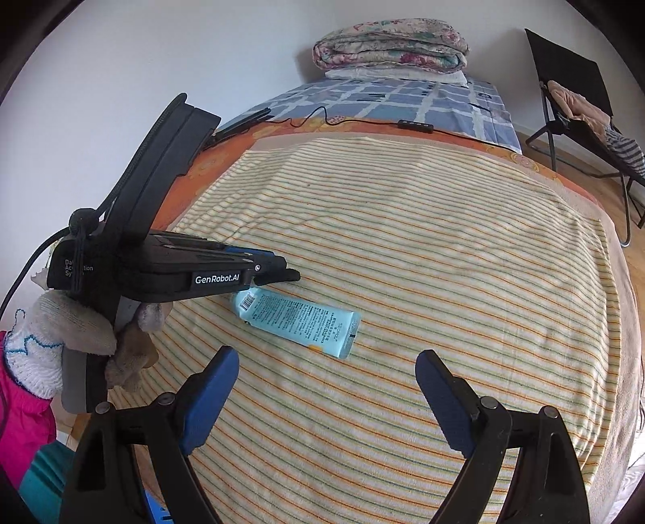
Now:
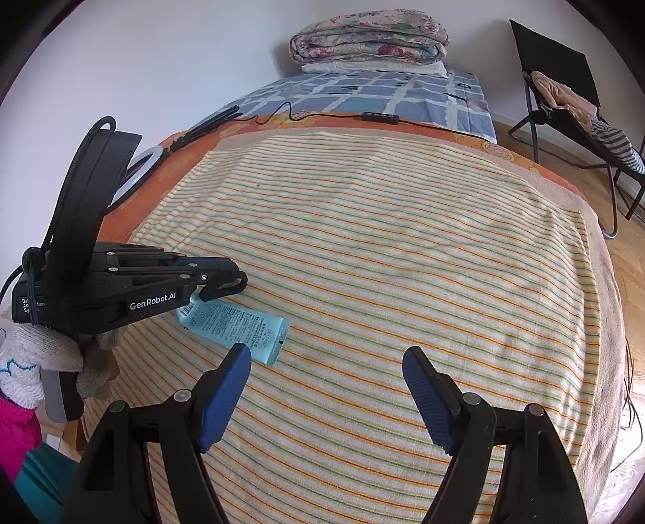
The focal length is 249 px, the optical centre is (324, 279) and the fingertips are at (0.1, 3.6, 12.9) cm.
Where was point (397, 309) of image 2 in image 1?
[458, 304]
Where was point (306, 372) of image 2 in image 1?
[380, 363]
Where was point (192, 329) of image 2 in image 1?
[255, 324]
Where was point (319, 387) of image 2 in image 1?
[394, 378]
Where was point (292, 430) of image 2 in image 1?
[367, 421]
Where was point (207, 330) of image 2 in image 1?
[272, 324]
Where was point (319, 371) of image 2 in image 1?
[392, 362]
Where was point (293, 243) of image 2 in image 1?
[354, 241]
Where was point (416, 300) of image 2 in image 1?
[474, 296]
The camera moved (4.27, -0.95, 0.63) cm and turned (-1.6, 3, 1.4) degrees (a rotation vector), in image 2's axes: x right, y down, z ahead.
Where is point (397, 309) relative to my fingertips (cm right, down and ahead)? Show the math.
Same point in image 1: (458, 304)
Lens distortion: too large to triangulate
Estimated depth ≈ 16.9 cm
Right of the camera ≈ 5.1 cm
Down from the camera ≈ 2.1 cm
From the fingertips = (right, down, depth) − fingertips = (5.1, 2.1, 16.9) − (0.1, 3.6, 12.9) = (5.0, -1.5, 4.0) cm
Between the fingers? no
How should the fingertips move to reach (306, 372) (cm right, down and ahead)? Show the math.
Same point in image 1: (380, 363)
Lens distortion: small
Without the rotation = (380, 363) rotated by (1.6, -3, -1.4) degrees = (368, 353)
Parallax in x = 368 − 306 = 62 px
Pixels from centre = 368 − 324 = 44 px
Depth = (focal length × move right − pixels from centre × move ahead) ÷ parallax = (249 × 4.27 − 44 × 0.63) ÷ 62 = (1063.23 − 27.72) ÷ 62 = 1035.51 ÷ 62 = 16.7 cm
Right of the camera ≈ -1.3 cm
Down from the camera ≈ 6.5 cm
From the fingertips = (right, down, depth) − fingertips = (-1.3, 6.5, 16.7) − (0.1, 3.6, 12.9) = (-1.4, 2.9, 3.8) cm
Between the fingers? no
